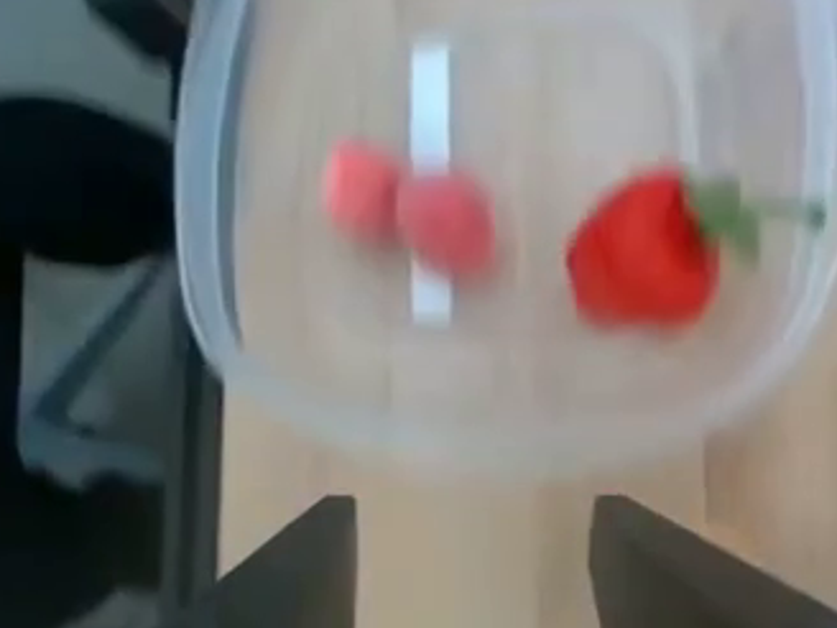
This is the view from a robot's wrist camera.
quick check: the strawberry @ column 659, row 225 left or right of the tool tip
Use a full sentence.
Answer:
The strawberry @ column 659, row 225 is positioned to the gripper's right.
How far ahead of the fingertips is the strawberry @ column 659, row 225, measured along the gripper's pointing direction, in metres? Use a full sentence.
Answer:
Moving straight along its axis, the tool tip reaches the level of the strawberry @ column 659, row 225 after 0.11 m.
